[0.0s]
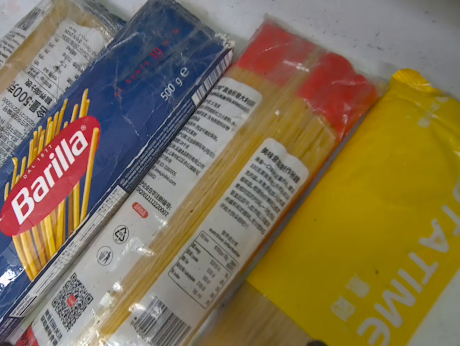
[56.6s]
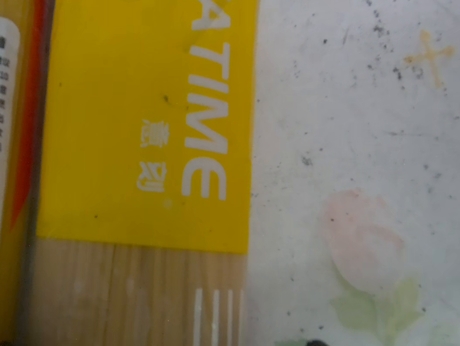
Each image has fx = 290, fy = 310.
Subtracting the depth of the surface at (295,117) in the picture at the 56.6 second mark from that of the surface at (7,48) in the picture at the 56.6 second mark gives -5.9 centimeters.
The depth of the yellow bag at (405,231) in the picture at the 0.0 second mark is 17.4 centimeters.
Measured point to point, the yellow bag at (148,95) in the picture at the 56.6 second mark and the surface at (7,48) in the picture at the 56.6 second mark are 5.1 centimeters apart.
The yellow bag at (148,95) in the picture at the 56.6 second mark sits 9.5 centimeters from the camera.
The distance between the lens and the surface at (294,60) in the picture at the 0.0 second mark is 19.5 centimeters.
